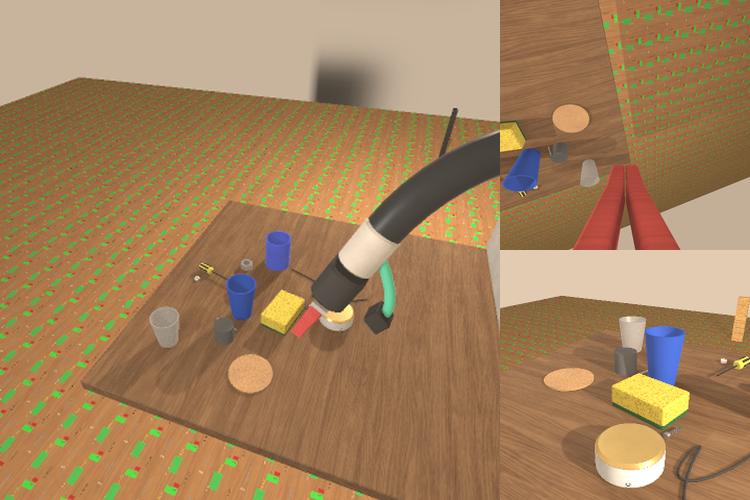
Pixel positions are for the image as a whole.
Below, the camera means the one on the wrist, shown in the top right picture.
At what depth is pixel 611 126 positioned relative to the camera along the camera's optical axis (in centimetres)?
45.1

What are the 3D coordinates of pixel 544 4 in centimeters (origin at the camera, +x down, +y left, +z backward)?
(-22.0, 14.6, -24.1)

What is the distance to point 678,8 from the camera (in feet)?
3.299

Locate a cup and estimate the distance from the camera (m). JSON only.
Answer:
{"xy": [525, 169], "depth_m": 0.351}

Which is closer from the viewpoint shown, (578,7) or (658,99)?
(578,7)

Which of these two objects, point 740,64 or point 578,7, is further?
point 740,64

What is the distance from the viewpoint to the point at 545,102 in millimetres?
345

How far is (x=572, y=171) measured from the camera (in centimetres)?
53.5

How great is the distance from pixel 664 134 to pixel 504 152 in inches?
67.74

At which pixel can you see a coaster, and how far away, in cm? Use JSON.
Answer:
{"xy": [571, 118], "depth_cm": 38.7}

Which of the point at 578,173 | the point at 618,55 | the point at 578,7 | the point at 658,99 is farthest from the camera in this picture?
the point at 658,99

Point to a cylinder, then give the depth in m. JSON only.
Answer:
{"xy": [559, 152], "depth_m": 0.399}

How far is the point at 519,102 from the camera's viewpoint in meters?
0.328

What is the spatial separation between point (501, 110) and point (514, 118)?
0.032 m

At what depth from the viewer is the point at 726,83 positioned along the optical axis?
63.14 inches

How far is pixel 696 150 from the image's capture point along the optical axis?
236.6 centimetres

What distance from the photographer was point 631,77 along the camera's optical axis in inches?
48.52

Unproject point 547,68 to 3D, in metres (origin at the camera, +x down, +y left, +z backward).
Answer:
(-0.130, 0.175, -0.301)

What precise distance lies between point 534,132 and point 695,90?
164.3 cm

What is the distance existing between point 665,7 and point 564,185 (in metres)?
1.339
